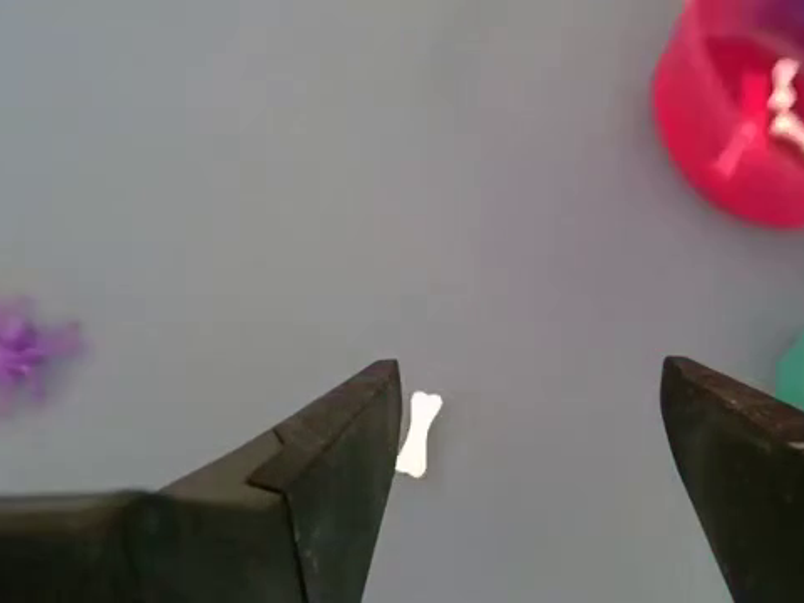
- closest to fingertips between the purple spider and the white bone: The white bone.
